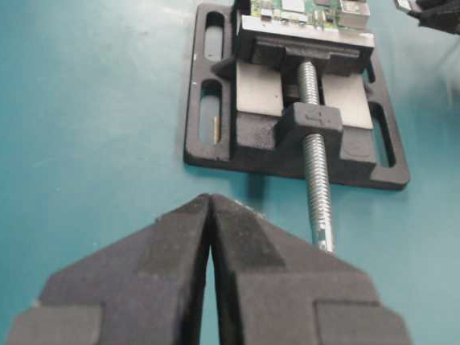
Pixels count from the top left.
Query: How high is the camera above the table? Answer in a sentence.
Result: The camera is at 0.271 m.
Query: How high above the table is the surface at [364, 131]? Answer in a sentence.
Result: Its height is 0.030 m.
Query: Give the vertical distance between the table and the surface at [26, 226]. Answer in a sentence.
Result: It's 0.000 m up.
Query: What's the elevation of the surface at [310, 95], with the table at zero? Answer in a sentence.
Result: Its height is 0.043 m.
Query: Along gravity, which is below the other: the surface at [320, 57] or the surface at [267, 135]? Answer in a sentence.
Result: It's the surface at [267, 135].
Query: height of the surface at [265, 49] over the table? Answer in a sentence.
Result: It's 0.046 m up.
